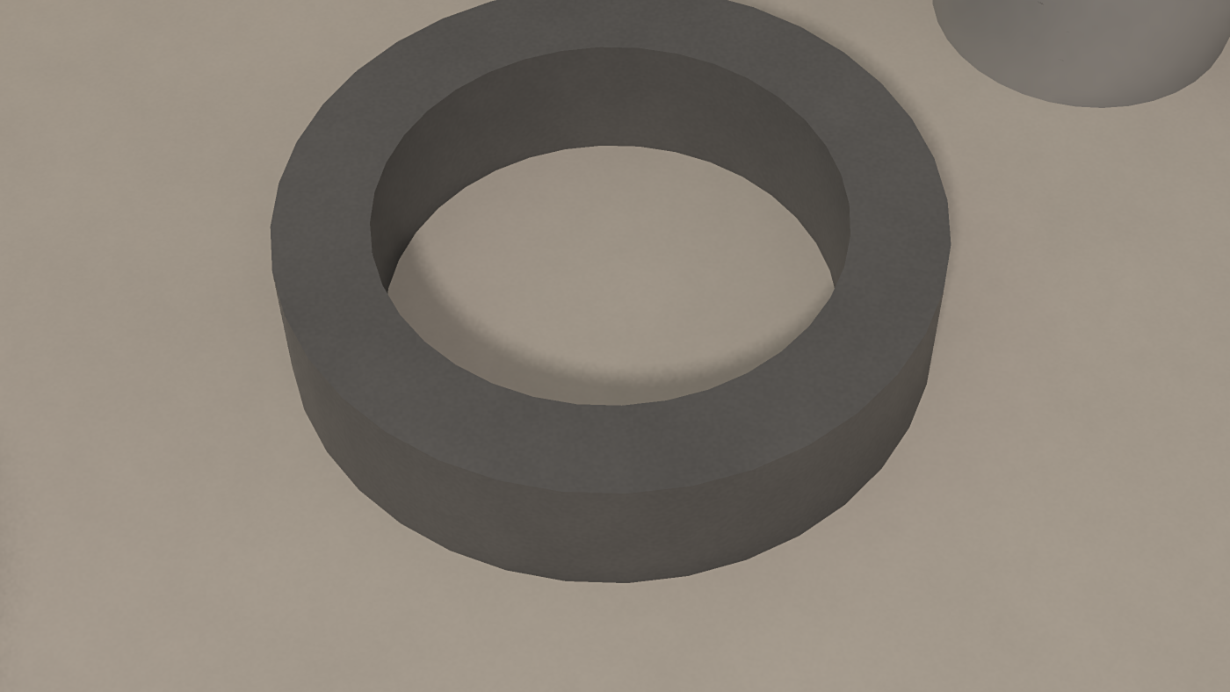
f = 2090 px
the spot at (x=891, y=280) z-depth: 32cm.
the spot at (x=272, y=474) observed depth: 33cm.
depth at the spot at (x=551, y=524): 30cm.
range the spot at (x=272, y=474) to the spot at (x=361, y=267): 4cm.
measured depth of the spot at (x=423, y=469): 31cm.
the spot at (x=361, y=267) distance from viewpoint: 32cm.
